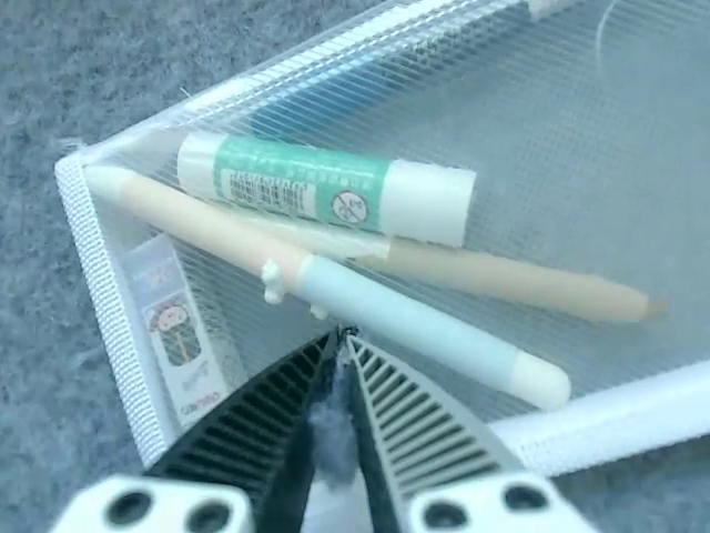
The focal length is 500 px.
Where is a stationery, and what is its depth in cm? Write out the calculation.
Position in the image: (323, 200)
Opposite edges: (176, 161), (467, 209)
Apparent size = √((467 − 176)² + (209 − 161)²) = 295 px
Actual size ≈ 9.6 cm
Distance from the camera = focal length × actual size / apparent size = 500 × 9.6 / 295 = 16.3 cm
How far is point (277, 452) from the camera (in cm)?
9.0
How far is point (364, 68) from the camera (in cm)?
15.8
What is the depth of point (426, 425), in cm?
9.3
